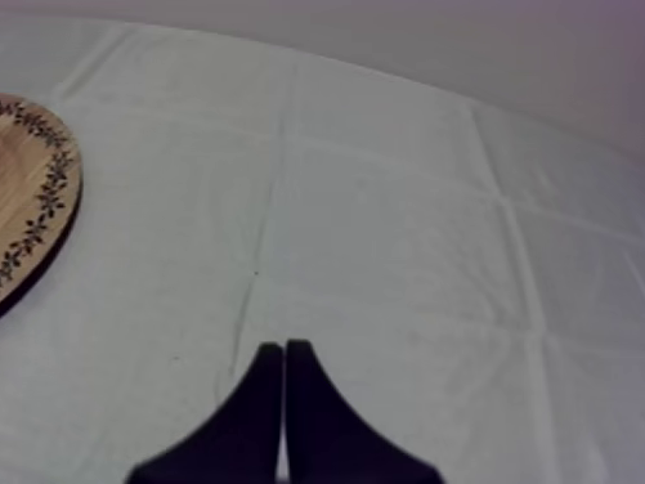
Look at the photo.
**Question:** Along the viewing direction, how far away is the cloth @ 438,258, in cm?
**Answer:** 40 centimetres.

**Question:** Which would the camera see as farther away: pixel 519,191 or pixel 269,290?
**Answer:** Pixel 519,191.

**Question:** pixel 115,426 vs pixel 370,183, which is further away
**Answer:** Pixel 370,183.

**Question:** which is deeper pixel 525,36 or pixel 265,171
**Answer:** Pixel 525,36.

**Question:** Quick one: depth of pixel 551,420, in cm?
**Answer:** 31 centimetres.

